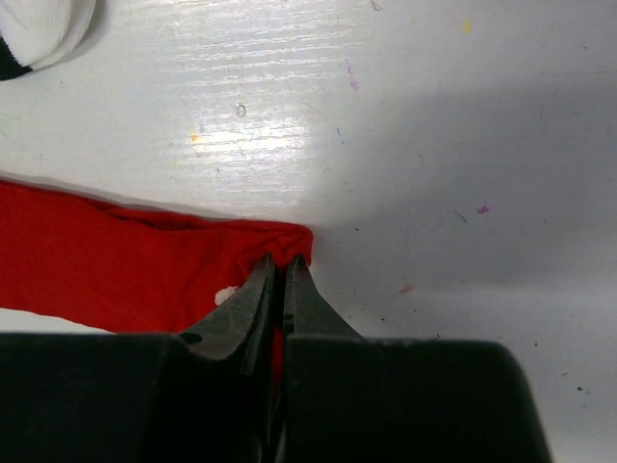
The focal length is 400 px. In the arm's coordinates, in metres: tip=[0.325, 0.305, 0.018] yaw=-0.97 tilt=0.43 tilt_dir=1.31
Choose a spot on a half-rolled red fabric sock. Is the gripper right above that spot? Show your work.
Half-rolled red fabric sock: at (84, 261)
Going straight down, the gripper lands at: (289, 254)
Error right in the picture ~ -0.097 m
Error up in the picture ~ -0.020 m
Picture right, in the arm's axes = (cos(yaw), sin(yaw)) = (cos(-0.97), sin(-0.97)) = (0.565, -0.825)
Picture up, in the arm's axes = (-sin(yaw), cos(yaw)) = (0.825, 0.565)
Move = error right * picture right + error up * picture up = -0.097 * (0.565, -0.825) + (-0.020) * (0.825, 0.565) = (-0.071, 0.069) m
New position = tip + move = (0.325, 0.305) + (-0.071, 0.069) = (0.254, 0.374) m
Length of the move = sqrt((-0.071)**2 + 0.069**2) = 0.099 m
Lined up (within 0.02 m)? 0.099 >= 0.02, so no
